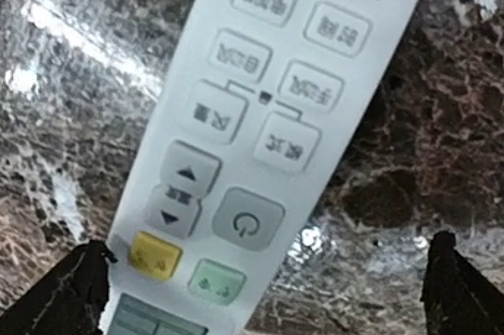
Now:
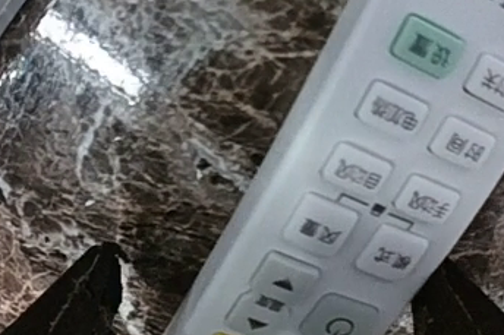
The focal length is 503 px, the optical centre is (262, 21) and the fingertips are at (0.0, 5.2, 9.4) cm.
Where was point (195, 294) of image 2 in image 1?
[120, 197]
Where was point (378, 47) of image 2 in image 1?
out of view
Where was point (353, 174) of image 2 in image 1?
[233, 58]
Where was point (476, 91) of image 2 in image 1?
out of view
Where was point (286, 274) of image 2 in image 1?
[187, 162]
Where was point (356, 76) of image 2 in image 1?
out of view
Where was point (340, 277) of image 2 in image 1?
[240, 168]
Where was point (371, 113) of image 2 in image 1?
out of view
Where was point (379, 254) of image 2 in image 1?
[270, 142]
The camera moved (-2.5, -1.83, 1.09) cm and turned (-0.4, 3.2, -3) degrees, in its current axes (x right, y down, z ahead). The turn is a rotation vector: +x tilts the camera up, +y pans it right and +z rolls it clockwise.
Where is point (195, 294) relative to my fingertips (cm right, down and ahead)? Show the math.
Match in image 1: (120, 197)
Lens distortion: large, but it mostly cancels out here
Without the rotation = (120, 197) rotated by (0.4, -3.2, 3) degrees = (80, 188)
Parallax in x = 80 - 195 = -115 px
Pixels from centre = 80 - 262 = -182 px
Depth = (focal length · move right - pixels from centre · move ahead) / parallax = (503 · (-2.5) - (-182) · 1.09) / (-115) = (-1257.5 - (-198.38)) / (-115) = -1059.12 / (-115) = 9.2 cm
Right of the camera ≈ -1.4 cm
Down from the camera ≈ 5.6 cm
Offset = (right, down, depth) - fingertips = (-1.4, 5.6, 9.2) - (0.0, 5.2, 9.4) = (-1.4, 0.4, -0.2) cm
Would closing now pinch that exact spot? yes
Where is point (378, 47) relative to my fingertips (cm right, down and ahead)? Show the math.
Match in image 1: out of view, so can't triangulate
Estimated depth ≈ 7.4 cm
Right of the camera = (x - centre x) · depth / focal length = (378 - 262) · 7.4 / 503 = 1.7 cm
Down from the camera = (y - centre y) · depth / focal length = (47 - 21) · 7.4 / 503 = 0.4 cm
Offset = (right, down, depth) - fingertips = (1.7, 0.4, 7.4) - (0.0, 5.2, 9.4) = (1.7, -4.8, -2.0) cm
Would closing now pinch that exact spot? no
